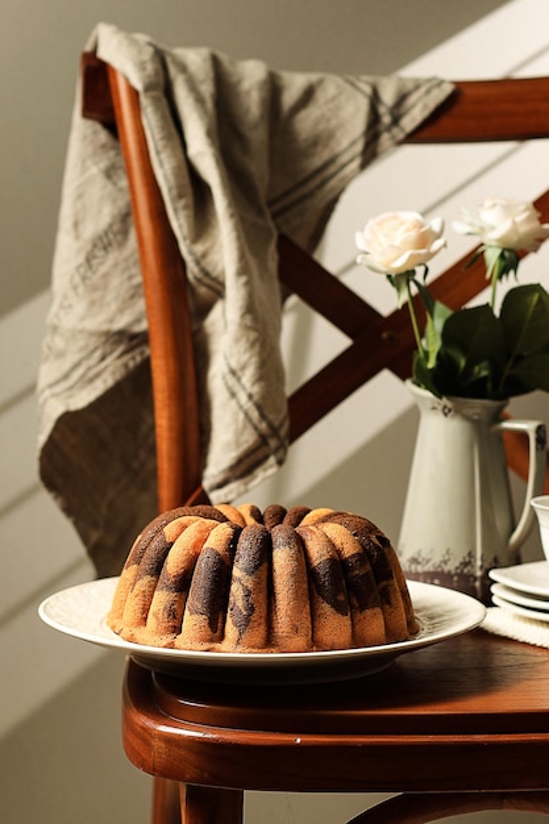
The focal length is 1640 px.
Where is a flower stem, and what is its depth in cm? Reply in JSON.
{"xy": [414, 320], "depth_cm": 133.7}
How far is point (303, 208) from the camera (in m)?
1.680
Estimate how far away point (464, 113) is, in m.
1.721
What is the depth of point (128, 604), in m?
1.066
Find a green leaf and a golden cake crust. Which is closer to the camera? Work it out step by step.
Green leaf: pixel (471, 350), depth ~ 134.5 cm
Golden cake crust: pixel (262, 581), depth ~ 103.8 cm
Compare the depths: 103.8 < 134.5
Closer: golden cake crust
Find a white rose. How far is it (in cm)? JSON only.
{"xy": [399, 241], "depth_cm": 131.8}
